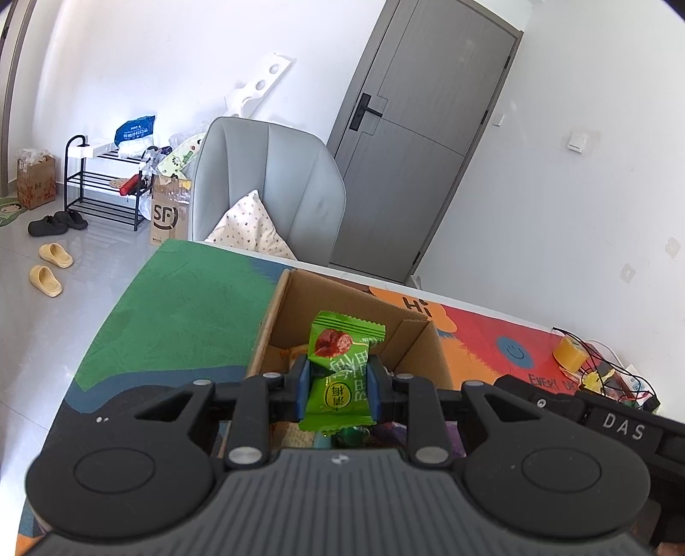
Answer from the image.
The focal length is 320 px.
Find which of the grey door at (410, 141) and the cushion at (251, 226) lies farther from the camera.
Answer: the grey door
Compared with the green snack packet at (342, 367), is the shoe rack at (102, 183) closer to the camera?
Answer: no
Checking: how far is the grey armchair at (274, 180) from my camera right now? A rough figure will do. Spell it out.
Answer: eighty-four centimetres
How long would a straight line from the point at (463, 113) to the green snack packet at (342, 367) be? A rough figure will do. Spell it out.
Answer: two hundred centimetres
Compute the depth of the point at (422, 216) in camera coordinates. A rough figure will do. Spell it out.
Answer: two hundred centimetres
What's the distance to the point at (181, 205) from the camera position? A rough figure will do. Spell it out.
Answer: one hundred forty-six centimetres
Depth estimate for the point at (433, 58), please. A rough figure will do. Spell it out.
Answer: one hundred forty-four centimetres
